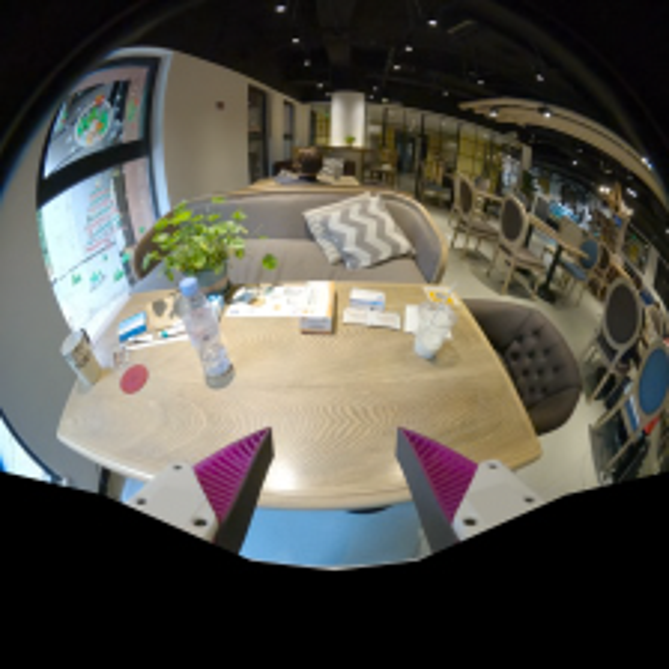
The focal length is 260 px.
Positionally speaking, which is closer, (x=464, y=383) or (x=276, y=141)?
(x=464, y=383)

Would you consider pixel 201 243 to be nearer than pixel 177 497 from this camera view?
No

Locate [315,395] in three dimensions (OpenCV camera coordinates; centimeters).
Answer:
(-4.1, 12.1, 49.3)

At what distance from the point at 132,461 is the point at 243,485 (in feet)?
1.525

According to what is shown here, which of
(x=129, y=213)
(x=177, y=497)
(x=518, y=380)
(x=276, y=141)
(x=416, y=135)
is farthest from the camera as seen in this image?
(x=416, y=135)

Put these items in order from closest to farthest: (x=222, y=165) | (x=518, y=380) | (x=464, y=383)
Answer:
(x=464, y=383), (x=518, y=380), (x=222, y=165)

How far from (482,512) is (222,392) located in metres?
0.510

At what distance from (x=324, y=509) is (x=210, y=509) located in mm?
349

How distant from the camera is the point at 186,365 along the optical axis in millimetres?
527

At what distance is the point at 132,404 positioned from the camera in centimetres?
42.7

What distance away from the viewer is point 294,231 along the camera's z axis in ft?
5.139

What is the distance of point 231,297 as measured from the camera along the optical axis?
28.77 inches

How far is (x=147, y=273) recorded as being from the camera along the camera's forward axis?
1.247 m

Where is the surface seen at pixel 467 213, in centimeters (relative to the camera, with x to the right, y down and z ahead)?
(151.7, -138.2, 250.9)

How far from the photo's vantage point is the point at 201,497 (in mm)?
72

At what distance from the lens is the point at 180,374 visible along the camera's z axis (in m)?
0.506

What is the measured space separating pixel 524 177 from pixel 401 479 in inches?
266.90

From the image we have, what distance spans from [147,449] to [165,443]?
0.046 metres

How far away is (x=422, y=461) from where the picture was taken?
0.106 meters

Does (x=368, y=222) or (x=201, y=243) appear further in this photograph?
(x=368, y=222)

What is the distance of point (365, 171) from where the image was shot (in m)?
4.545

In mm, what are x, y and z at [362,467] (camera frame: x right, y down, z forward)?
(44, 220, 387)

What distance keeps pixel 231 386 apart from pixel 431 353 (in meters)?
0.444
